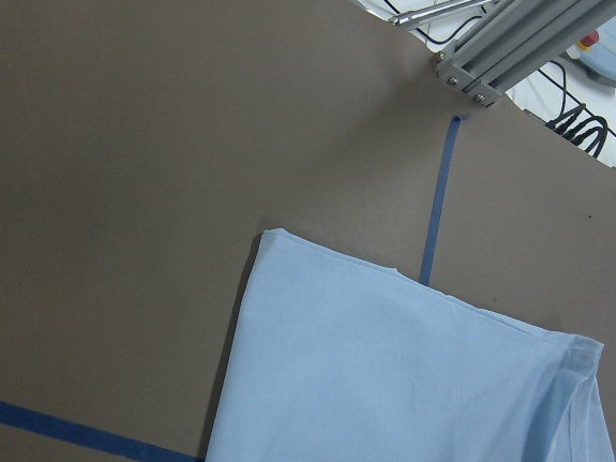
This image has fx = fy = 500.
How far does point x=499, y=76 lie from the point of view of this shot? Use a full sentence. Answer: Seen from the camera, point x=499, y=76 lies at a depth of 455 millimetres.
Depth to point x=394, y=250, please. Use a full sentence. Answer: Along the camera's viewing axis, point x=394, y=250 is 399 millimetres out.
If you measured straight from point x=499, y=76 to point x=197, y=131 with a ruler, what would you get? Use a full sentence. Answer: The actual distance between point x=499, y=76 and point x=197, y=131 is close to 280 millimetres.
